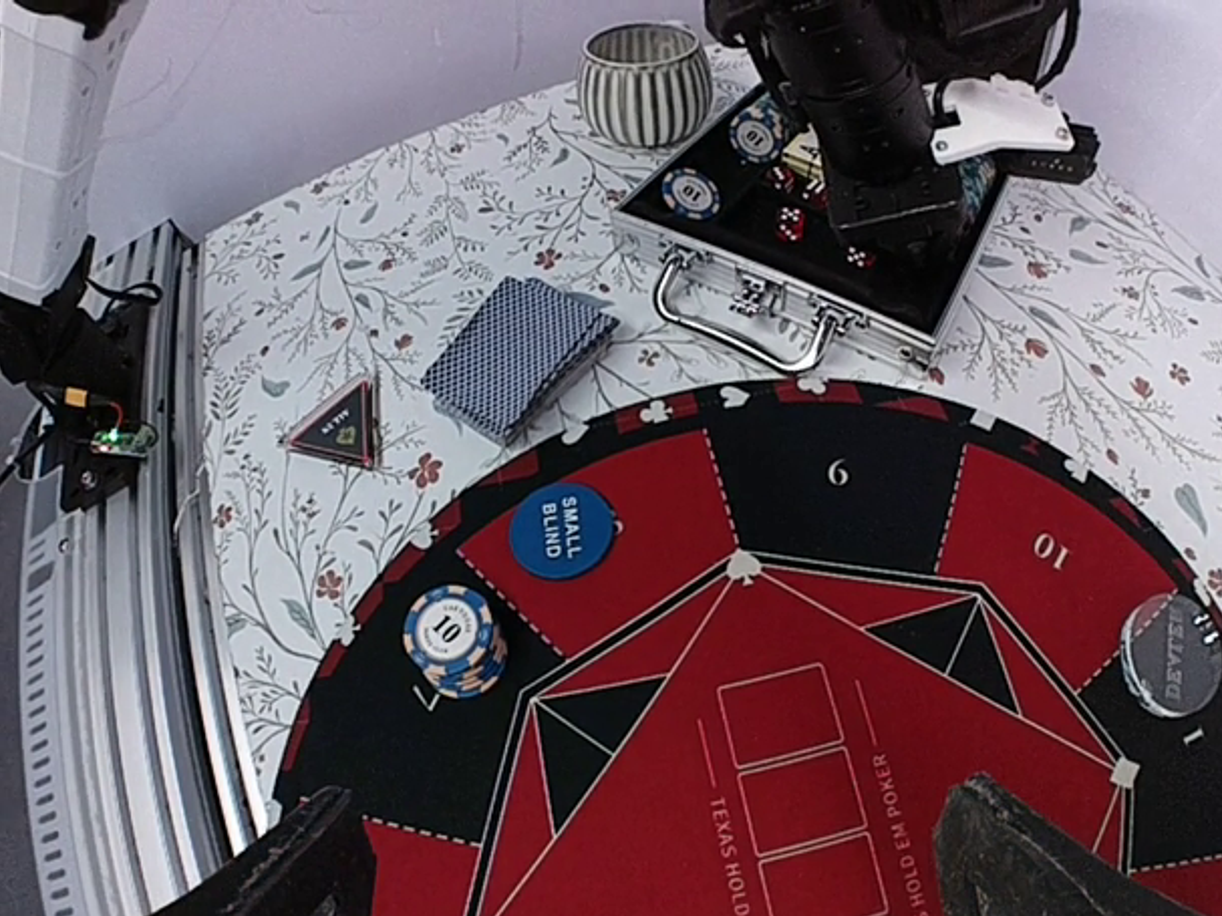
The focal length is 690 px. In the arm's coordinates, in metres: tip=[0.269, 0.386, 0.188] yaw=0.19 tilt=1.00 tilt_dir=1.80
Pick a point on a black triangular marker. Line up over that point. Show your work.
Black triangular marker: at (335, 423)
Where the gripper would land: (686, 849)
Offset right in the picture ≈ -0.187 m
Offset up in the picture ≈ 0.214 m
Picture right, in the arm's axes = (cos(yaw), sin(yaw)) = (cos(0.19), sin(0.19)) = (0.982, 0.189)
Picture up, in the arm's axes = (-sin(yaw), cos(yaw)) = (-0.189, 0.982)
Move = offset right · picture right + offset up · picture up = -0.187 · (0.982, 0.189) + 0.214 · (-0.189, 0.982) = (-0.224, 0.175) m
Goal = tip + move = (0.269, 0.386) + (-0.224, 0.175) = (0.045, 0.561) m
Distance to move = √((-0.224)² + 0.175²) = 0.284 m
Already lined up (within 0.02 m)? 0.284 ≥ 0.02, so no
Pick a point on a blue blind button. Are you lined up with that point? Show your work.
Blue blind button: at (562, 530)
Where the gripper would land: (686, 849)
Offset right in the picture ≈ -0.051 m
Offset up in the picture ≈ 0.141 m
Picture right, in the arm's axes = (cos(yaw), sin(yaw)) = (cos(0.19), sin(0.19)) = (0.982, 0.189)
Picture up, in the arm's axes = (-sin(yaw), cos(yaw)) = (-0.189, 0.982)
Move = offset right · picture right + offset up · picture up = -0.051 · (0.982, 0.189) + 0.141 · (-0.189, 0.982) = (-0.077, 0.129) m
Goal = tip + move = (0.269, 0.386) + (-0.077, 0.129) = (0.192, 0.515) m
Distance to move = √((-0.077)² + 0.129²) = 0.150 m
Lined up (within 0.02 m)? 0.150 ≥ 0.02, so no
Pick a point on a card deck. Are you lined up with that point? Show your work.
Card deck: at (522, 353)
Where the gripper would land: (686, 849)
Offset right in the picture ≈ -0.074 m
Offset up in the picture ≈ 0.235 m
Picture right, in the arm's axes = (cos(yaw), sin(yaw)) = (cos(0.19), sin(0.19)) = (0.982, 0.189)
Picture up, in the arm's axes = (-sin(yaw), cos(yaw)) = (-0.189, 0.982)
Move = offset right · picture right + offset up · picture up = -0.074 · (0.982, 0.189) + 0.235 · (-0.189, 0.982) = (-0.117, 0.217) m
Goal = tip + move = (0.269, 0.386) + (-0.117, 0.217) = (0.152, 0.603) m
Distance to move = √((-0.117)² + 0.217²) = 0.247 m
Lined up (within 0.02 m)? 0.247 ≥ 0.02, so no
